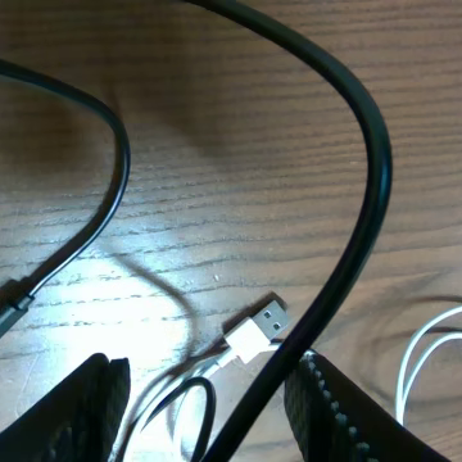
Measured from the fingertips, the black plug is 8.5 cm away.
